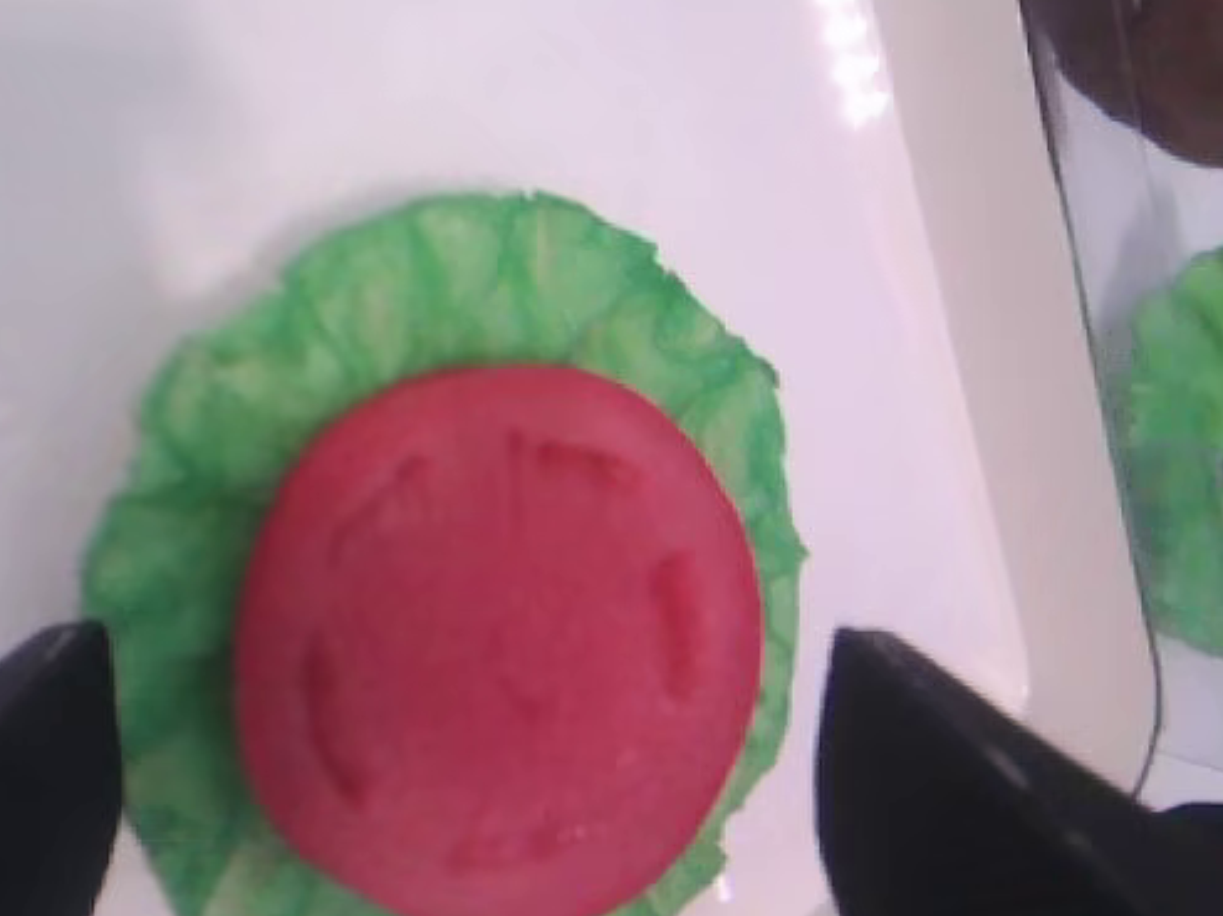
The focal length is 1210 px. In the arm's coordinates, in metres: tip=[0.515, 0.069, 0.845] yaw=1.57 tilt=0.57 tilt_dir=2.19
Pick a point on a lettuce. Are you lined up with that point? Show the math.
Lettuce: at (199, 600)
Going straight down, the gripper lands at: (345, 606)
Offset right in the picture ≈ -0.014 m
Offset up in the picture ≈ -0.001 m
Picture right, in the arm's axes = (cos(yaw), sin(yaw)) = (cos(1.57), sin(1.57)) = (0.001, 1.000)
Picture up, in the arm's axes = (-sin(yaw), cos(yaw)) = (-1.000, 0.001)
Move = offset right * picture right + offset up * picture up = -0.014 * (0.001, 1.000) + (-0.001) * (-1.000, 0.001) = (0.001, -0.014) m
Goal = tip + move = (0.515, 0.069) + (0.001, -0.014) = (0.516, 0.055) m
Distance to move = sqrt(0.001^2 + (-0.014)^2) = 0.014 m
Lined up (within 0.02 m)? 0.014 < 0.02, so yes
